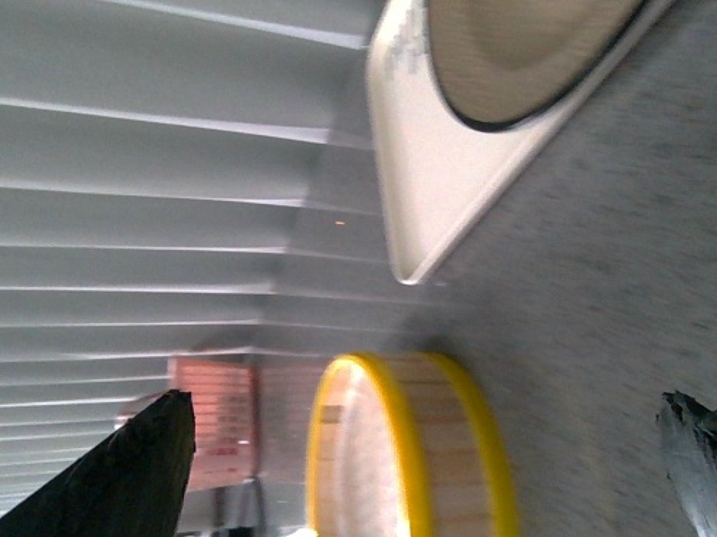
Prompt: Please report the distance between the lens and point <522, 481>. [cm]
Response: around 31.1 centimeters

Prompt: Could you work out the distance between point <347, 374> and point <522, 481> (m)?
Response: around 0.160 meters

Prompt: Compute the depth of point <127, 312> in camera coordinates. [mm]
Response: around 1102 millimeters

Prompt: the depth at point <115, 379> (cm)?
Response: around 135.8 centimeters

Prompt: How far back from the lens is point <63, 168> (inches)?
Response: around 29.3 inches

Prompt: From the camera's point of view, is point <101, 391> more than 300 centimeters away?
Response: no

